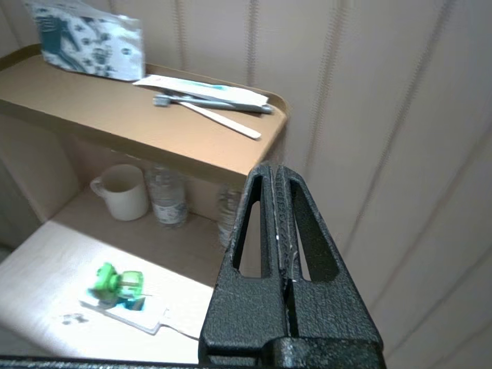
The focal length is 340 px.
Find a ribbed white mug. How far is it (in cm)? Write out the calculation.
Position in the image: (118, 186)
Opposite edges: (108, 168), (143, 215)
Apparent size = √((143 − 108)² + (215 − 168)²) = 59 px
Physical size ≈ 13.0 cm
Depth = focal length × physical size ÷ apparent size = 340 × 13.0 ÷ 59 = 74.9 cm
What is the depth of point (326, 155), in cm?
59.6
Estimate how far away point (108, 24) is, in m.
0.50
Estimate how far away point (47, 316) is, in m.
0.60
